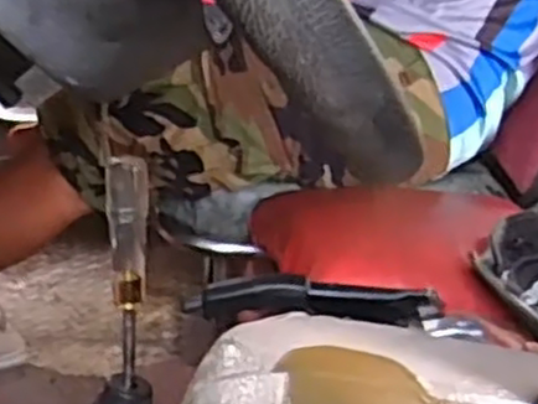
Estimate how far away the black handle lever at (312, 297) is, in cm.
77.3
